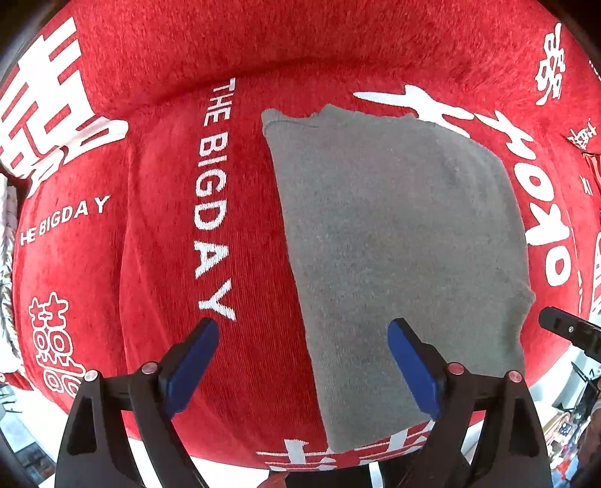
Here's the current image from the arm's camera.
I need to know if the grey garment seen at (394,244) is closer than 30 cm to the camera. Write 1 for yes and 0 for no.
1

From where this photo was taken, how far away is the red printed cover seen at (244,263)?
In camera coordinates, the red printed cover seen at (244,263) has a depth of 18.4 cm.

Find the distance between the white lettering seen at (198,216) and the red printed cover seen at (244,263).
A straight line from the white lettering seen at (198,216) to the red printed cover seen at (244,263) would be 6.5 cm long.

Estimate the true distance between the spot at (162,114) and the grey garment seen at (394,244).
As the crow flies, the spot at (162,114) to the grey garment seen at (394,244) is 34.0 cm.

For this photo, is the white lettering seen at (198,216) or the spot at (162,114) closer to the camera?
Between the white lettering seen at (198,216) and the spot at (162,114), the one closer to the camera is the white lettering seen at (198,216).

